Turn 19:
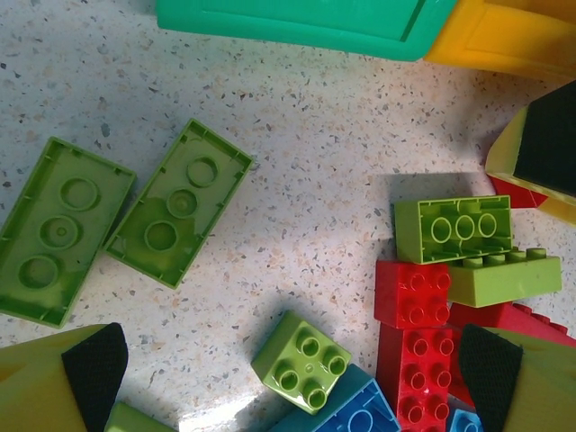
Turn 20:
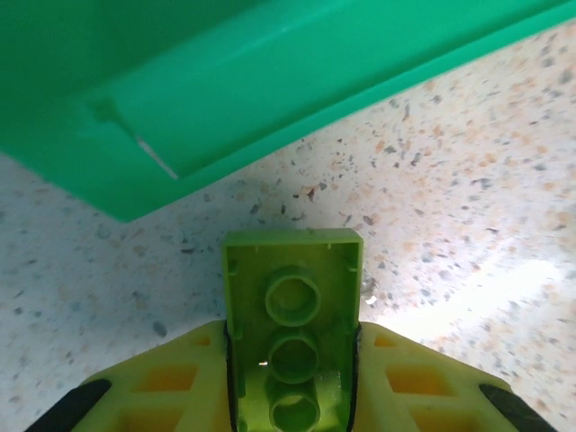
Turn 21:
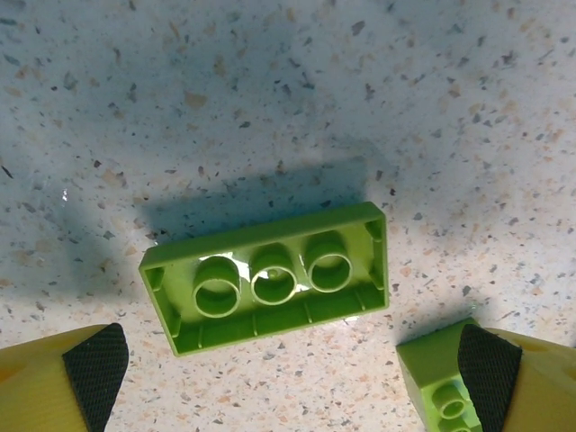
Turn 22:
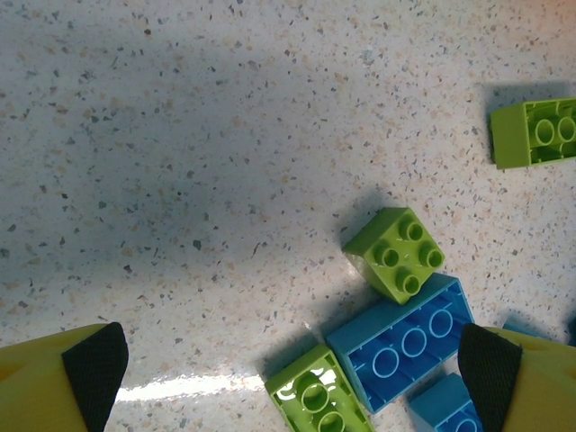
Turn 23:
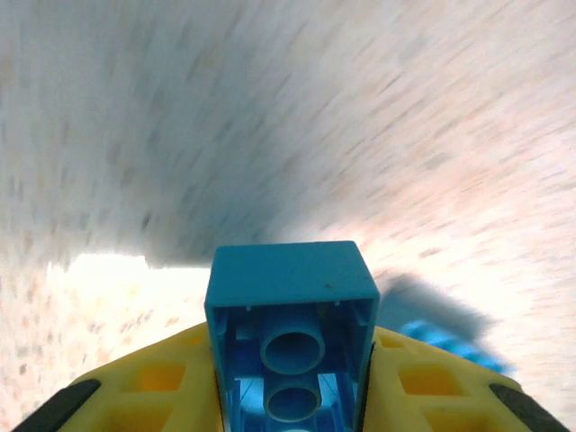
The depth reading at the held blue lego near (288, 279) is 0.067 m.
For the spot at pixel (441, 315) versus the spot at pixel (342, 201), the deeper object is the spot at pixel (441, 315).
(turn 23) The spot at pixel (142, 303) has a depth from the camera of 0.117 m.
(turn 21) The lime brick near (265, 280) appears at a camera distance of 0.102 m.
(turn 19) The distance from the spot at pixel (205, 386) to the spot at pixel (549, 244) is 0.237 m.
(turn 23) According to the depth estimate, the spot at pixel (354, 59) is 0.107 m from the camera.
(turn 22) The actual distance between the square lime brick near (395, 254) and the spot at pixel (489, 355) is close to 0.069 m.
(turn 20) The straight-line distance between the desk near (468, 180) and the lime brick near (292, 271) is 0.062 m.
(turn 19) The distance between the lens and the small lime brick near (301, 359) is 0.153 m.
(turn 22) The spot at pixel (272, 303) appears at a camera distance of 0.155 m.
